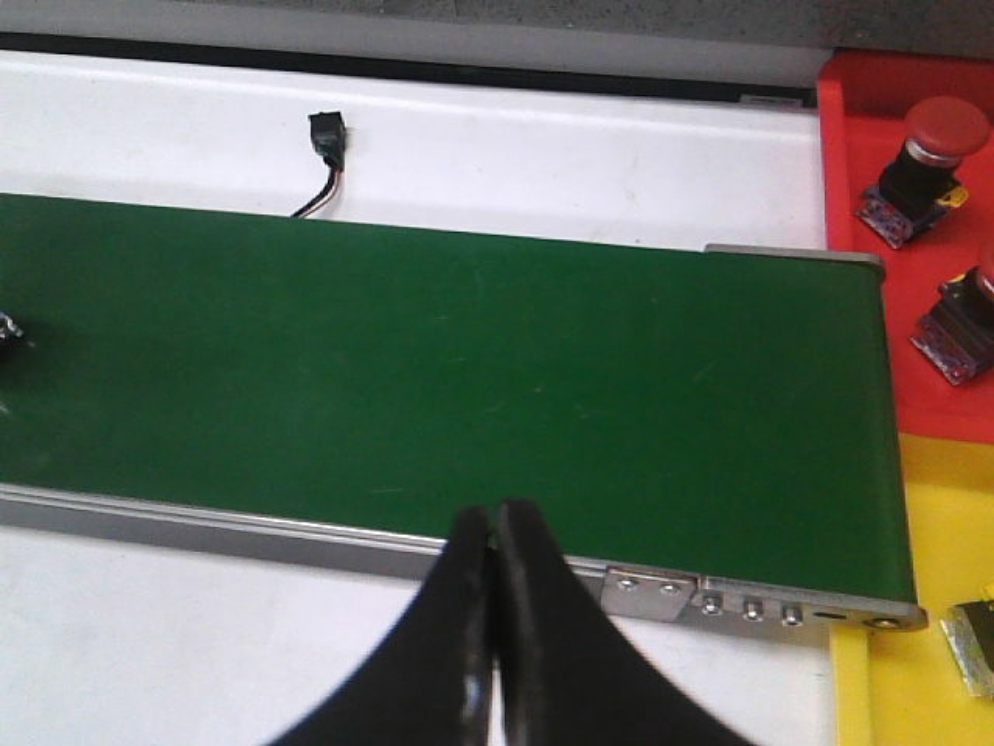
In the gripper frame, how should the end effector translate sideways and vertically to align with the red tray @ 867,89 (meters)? It's 0.216 meters right and 0.058 meters up in the gripper's frame.
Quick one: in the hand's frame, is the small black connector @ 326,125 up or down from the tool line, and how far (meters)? You'd move 0.037 meters up.
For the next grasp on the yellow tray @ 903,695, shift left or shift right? Right!
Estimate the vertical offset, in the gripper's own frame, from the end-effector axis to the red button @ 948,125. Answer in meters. Move 0.045 meters up.
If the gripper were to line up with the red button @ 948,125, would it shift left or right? Right, that's it.
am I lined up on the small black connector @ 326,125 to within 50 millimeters No
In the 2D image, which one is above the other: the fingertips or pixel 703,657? The fingertips appear above pixel 703,657 in the 2D image.
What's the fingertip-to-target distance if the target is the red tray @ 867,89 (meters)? 0.446 meters from the fingertips.
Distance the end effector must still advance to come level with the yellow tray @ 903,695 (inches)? 6.0 inches more.
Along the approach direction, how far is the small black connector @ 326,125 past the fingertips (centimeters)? Around 40.3 centimeters to go.
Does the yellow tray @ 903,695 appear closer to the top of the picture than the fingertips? No.
